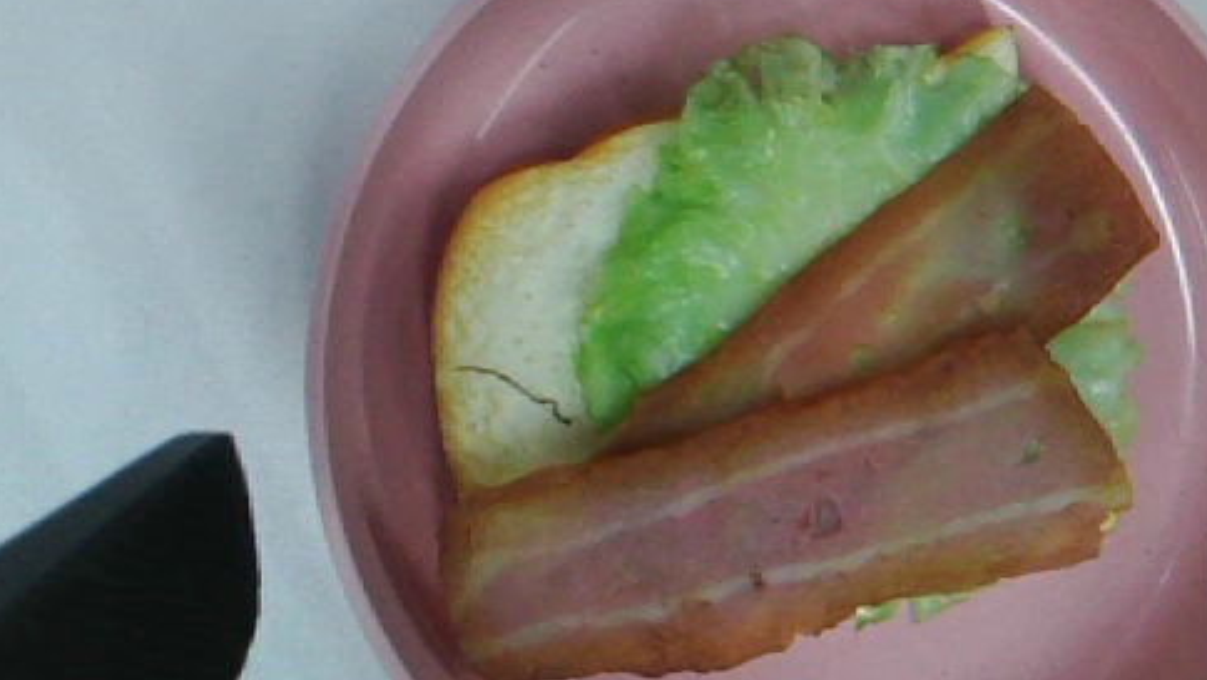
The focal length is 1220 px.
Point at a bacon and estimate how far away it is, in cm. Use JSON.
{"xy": [959, 469], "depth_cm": 24.4}
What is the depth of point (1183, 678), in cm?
26.2
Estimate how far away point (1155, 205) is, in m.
0.28
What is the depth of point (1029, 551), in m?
0.25
